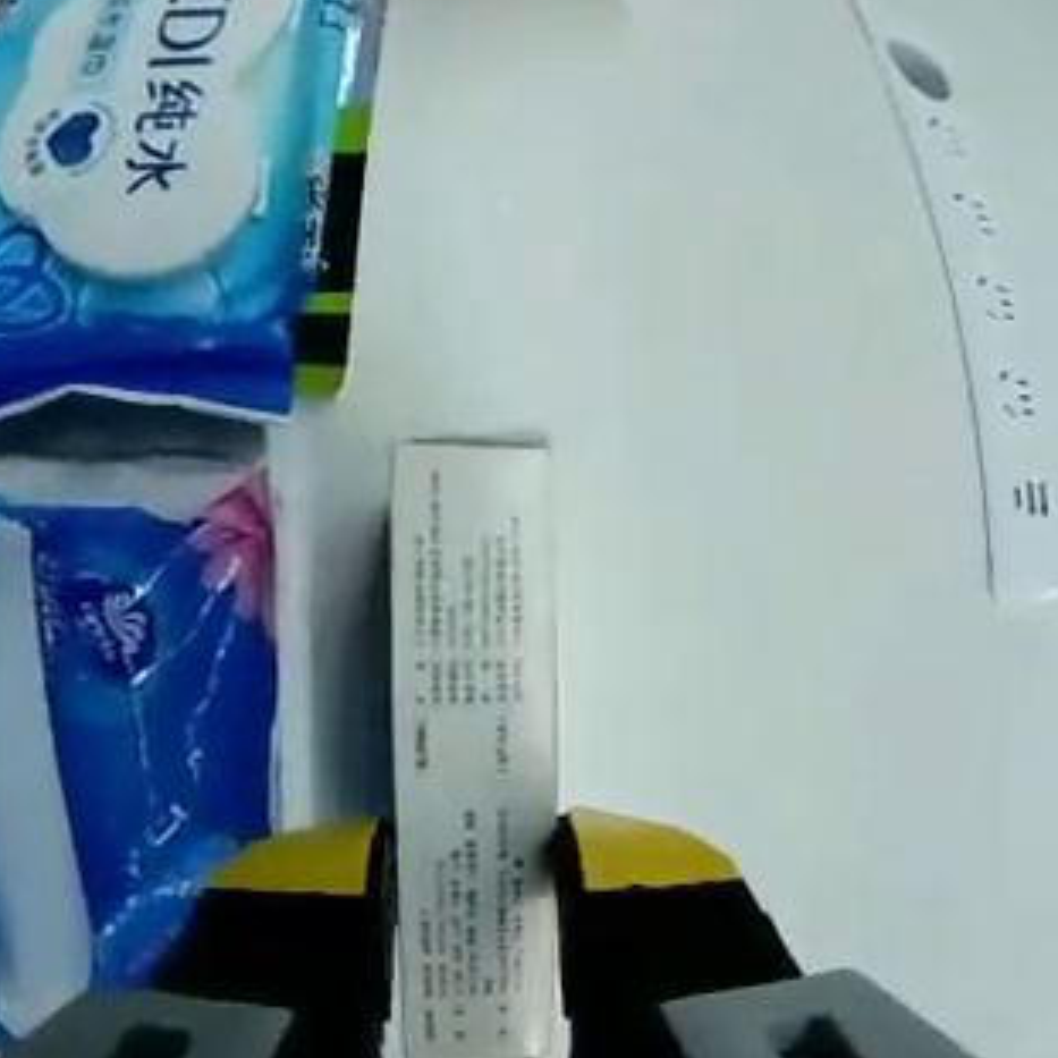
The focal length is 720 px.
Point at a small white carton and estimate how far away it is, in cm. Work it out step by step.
Location: (474, 501)
Edge pixels: (396, 756), (556, 756)
Span in the image = 556 - 396 = 160 px
True span ≈ 2.6 cm
Depth = focal length × true span / span in the image = 720 × 2.6 / 160 = 11.7 cm
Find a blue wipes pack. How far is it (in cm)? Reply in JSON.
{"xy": [124, 185], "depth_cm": 13.9}
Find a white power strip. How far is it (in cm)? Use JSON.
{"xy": [1008, 399], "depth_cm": 22.6}
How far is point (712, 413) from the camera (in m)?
0.20
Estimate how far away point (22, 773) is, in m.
0.10
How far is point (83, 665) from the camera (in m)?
0.11
